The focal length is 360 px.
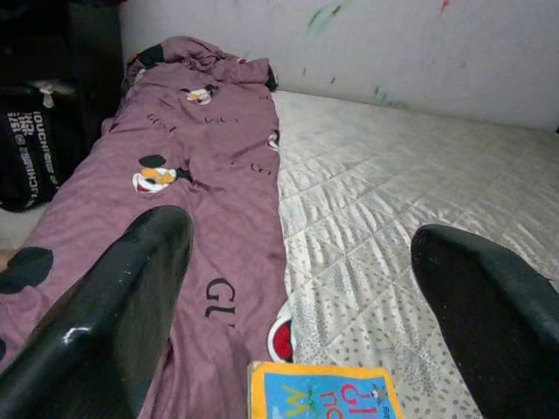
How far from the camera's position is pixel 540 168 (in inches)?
46.98

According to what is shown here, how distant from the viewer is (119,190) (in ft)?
2.19

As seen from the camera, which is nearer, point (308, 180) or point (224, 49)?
point (308, 180)

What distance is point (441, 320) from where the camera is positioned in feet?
0.29

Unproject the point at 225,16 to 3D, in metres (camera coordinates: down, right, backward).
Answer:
(-0.666, -0.189, -1.232)

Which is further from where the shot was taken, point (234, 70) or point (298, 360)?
point (234, 70)

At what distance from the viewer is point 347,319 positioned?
1.725 ft

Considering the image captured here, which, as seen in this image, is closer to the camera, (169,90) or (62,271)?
(62,271)

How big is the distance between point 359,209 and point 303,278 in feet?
0.86

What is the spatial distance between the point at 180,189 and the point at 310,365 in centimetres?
41.4

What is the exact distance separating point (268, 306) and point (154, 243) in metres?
0.42

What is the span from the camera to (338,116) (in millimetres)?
1244

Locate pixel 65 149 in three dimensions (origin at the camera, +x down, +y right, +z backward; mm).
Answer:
(-180, -670, -1108)

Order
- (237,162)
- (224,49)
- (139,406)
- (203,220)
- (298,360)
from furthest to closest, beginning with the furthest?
(224,49) → (237,162) → (203,220) → (298,360) → (139,406)

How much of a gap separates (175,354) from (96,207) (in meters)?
0.38

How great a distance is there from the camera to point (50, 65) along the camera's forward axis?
3.110 feet

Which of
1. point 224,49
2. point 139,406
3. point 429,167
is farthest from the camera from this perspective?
point 224,49

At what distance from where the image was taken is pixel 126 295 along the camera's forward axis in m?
0.06

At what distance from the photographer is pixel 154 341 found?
0.251 feet

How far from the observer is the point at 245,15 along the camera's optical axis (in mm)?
1238

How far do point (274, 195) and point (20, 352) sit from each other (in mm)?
682

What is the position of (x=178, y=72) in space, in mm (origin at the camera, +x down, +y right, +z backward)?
(-435, -328, -1146)

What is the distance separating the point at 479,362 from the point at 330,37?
140.1 cm
